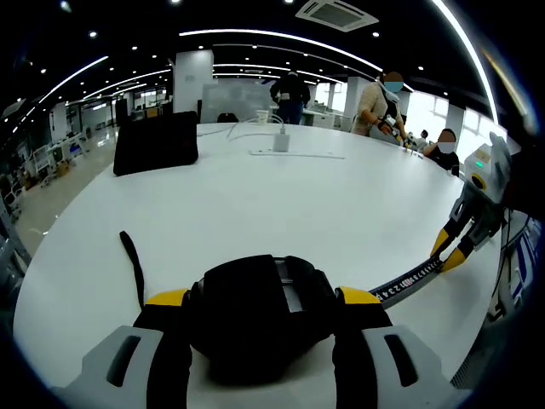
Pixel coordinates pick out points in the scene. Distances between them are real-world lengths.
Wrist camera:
The vector from the point at (287, 121) to the point at (184, 83) has a length of 2.96 meters.
Relative to the camera, the point at (302, 228) sits at a depth of 0.24 meters.
A straight line from the point at (302, 228) to the point at (347, 77) would be 7.21 meters long.
Of the point at (318, 117) and the point at (287, 121), the one farther from the camera is the point at (318, 117).
From the camera's viewpoint, the farther of the point at (184, 83) and the point at (406, 169) is the point at (184, 83).
